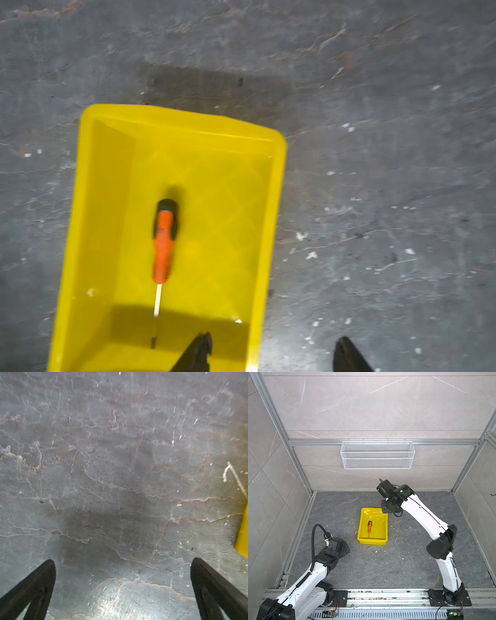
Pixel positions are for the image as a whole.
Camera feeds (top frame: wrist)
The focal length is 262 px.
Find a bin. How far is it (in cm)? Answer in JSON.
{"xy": [95, 227], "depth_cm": 24.3}
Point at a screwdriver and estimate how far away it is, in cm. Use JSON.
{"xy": [164, 247], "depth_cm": 26.8}
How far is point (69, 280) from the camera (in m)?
0.224
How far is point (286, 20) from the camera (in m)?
0.298
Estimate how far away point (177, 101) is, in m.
0.294
